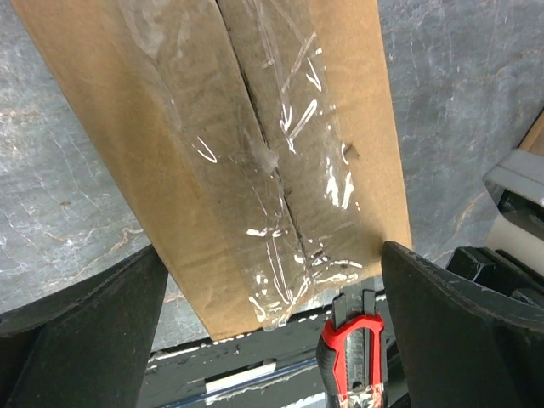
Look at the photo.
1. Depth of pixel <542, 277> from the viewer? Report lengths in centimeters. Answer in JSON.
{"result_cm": 18.9}
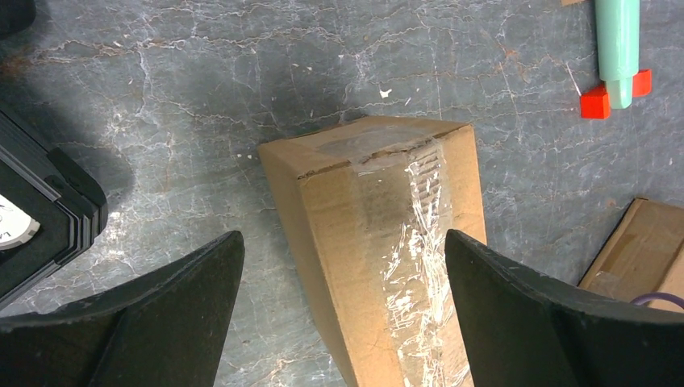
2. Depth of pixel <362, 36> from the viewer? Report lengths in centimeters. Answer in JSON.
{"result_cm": 26.3}
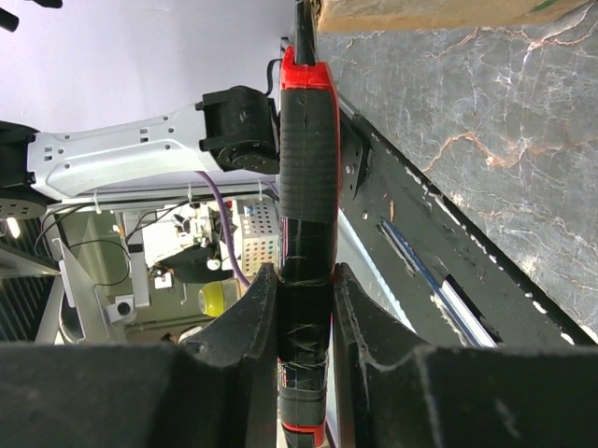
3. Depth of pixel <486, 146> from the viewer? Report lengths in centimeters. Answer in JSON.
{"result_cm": 24.4}
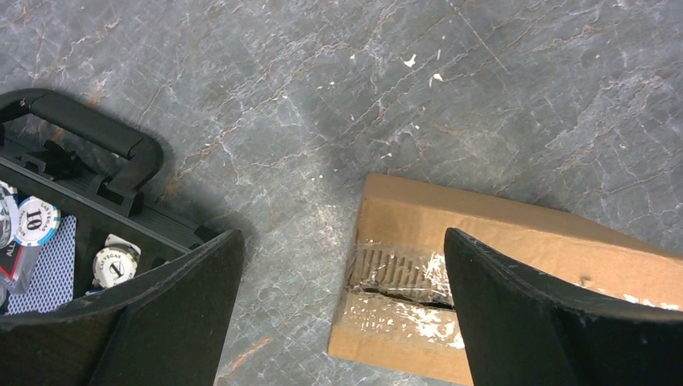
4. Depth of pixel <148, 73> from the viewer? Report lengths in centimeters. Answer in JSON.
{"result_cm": 29.4}
